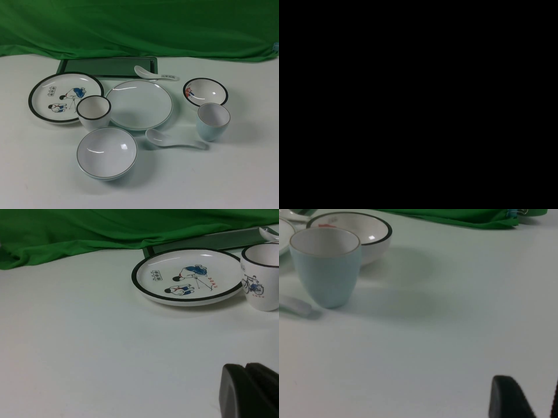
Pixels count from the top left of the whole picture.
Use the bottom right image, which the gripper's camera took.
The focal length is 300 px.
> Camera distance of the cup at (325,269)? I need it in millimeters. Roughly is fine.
307mm
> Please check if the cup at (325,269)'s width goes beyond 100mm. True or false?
false
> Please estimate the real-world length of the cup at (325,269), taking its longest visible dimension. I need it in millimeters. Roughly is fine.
96mm
